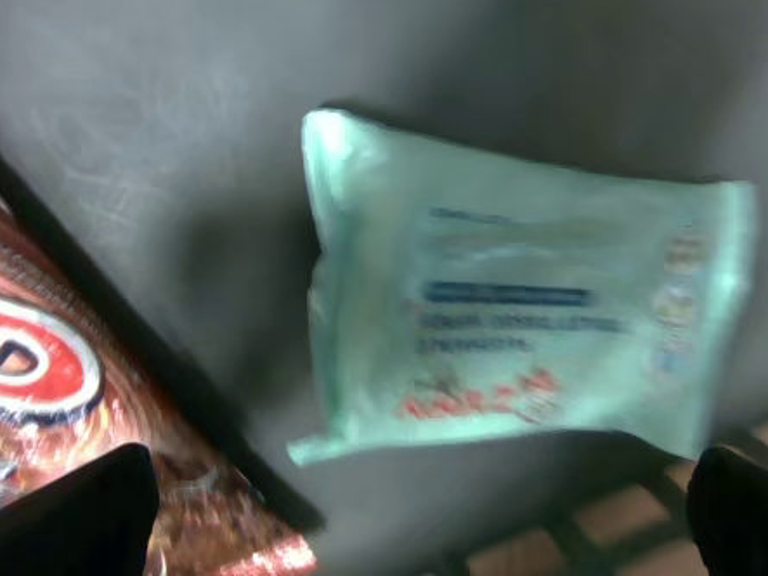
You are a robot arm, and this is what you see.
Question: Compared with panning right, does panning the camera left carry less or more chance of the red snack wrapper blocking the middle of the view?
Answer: More.

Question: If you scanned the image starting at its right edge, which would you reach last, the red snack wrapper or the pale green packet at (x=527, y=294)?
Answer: The red snack wrapper.

